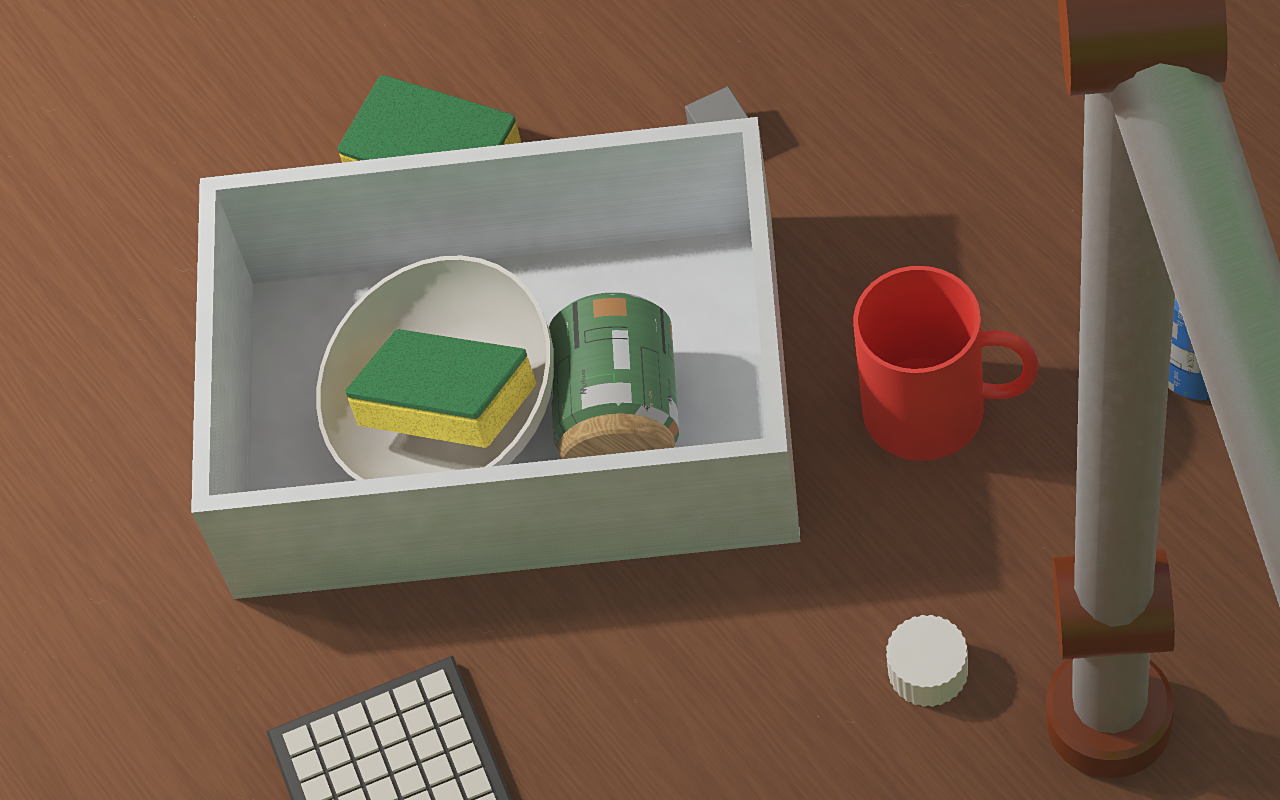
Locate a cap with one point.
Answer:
(927, 660)

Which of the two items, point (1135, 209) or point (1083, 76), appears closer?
point (1083, 76)

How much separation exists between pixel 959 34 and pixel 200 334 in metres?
0.601

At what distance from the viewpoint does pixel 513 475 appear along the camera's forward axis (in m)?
1.973

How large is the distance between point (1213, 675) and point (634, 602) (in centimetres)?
37.6

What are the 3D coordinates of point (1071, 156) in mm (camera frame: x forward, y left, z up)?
(2195, -303, 171)

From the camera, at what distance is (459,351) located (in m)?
2.092

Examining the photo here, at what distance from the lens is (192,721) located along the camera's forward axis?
2044mm

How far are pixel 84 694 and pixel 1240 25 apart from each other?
93.6 cm

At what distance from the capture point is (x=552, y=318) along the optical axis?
2170 millimetres

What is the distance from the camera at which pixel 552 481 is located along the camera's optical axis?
6.484ft

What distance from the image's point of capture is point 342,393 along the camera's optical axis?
2.125 meters

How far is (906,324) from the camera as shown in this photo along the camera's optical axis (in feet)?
6.830

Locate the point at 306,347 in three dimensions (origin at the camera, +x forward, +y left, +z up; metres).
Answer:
(2.181, 0.233, 0.037)

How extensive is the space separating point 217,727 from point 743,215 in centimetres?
50.5

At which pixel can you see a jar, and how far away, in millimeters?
(613, 377), 2042 millimeters

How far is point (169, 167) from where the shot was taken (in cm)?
227.9

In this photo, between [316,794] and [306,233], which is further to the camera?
[306,233]
